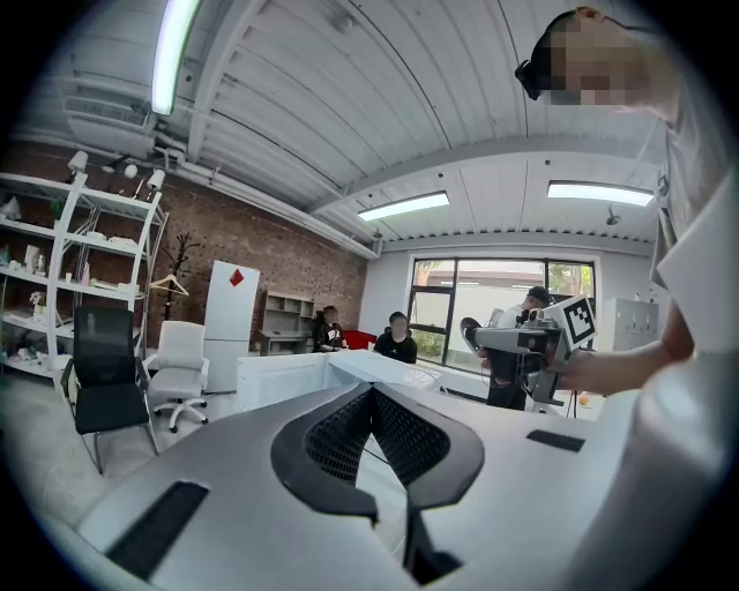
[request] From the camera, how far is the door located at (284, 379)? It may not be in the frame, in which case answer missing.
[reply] About 0.60 m.
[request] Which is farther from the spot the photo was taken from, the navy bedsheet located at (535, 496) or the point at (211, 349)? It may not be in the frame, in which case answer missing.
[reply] missing
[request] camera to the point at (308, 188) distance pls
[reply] About 2.36 m.
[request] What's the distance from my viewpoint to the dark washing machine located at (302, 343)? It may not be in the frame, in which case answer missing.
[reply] missing
